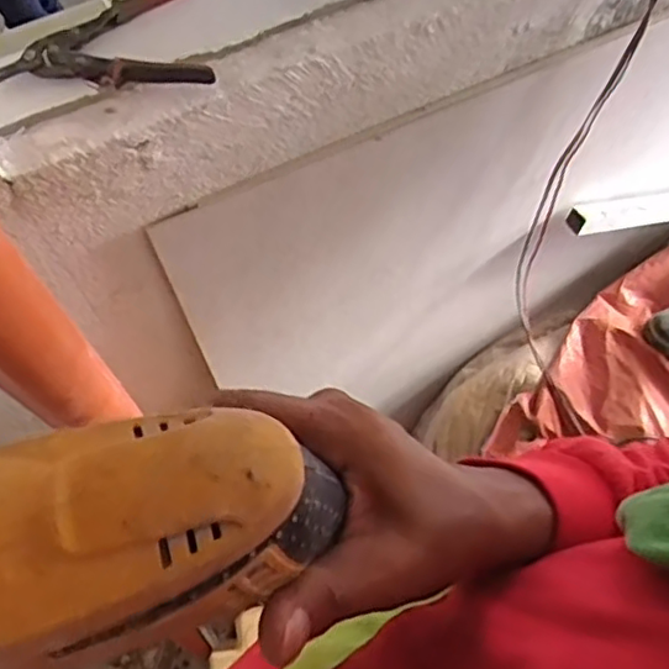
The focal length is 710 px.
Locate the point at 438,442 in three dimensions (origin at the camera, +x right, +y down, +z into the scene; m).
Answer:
(0.211, 0.221, 1.508)

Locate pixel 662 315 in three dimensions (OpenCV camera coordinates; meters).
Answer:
(0.628, -0.039, 1.440)

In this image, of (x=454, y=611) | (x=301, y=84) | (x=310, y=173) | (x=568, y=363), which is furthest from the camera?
(x=568, y=363)

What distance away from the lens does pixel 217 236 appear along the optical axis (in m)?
0.936

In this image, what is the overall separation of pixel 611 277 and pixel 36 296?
1.226 meters

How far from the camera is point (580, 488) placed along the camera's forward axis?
1.112ft

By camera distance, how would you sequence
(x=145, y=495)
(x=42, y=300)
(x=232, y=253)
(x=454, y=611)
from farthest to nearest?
(x=232, y=253) > (x=42, y=300) > (x=454, y=611) > (x=145, y=495)

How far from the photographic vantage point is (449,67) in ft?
2.786

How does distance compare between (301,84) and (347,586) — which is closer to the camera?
(347,586)

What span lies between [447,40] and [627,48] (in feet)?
0.994

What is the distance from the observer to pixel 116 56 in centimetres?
70.0

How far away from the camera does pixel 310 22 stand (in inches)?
29.22

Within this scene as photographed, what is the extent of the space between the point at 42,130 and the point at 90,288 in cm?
26.4

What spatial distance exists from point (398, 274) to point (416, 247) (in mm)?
66

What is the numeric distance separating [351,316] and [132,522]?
109.0 centimetres

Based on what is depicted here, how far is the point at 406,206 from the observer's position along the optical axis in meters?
1.057

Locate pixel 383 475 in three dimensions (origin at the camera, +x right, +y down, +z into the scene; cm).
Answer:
(1.7, 5.0, 26.0)

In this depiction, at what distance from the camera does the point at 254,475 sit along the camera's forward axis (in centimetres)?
19.6

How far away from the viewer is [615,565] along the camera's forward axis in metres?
0.268

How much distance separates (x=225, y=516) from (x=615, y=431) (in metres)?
1.316

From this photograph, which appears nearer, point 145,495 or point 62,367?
point 145,495

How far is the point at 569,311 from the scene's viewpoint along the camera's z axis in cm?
157.8
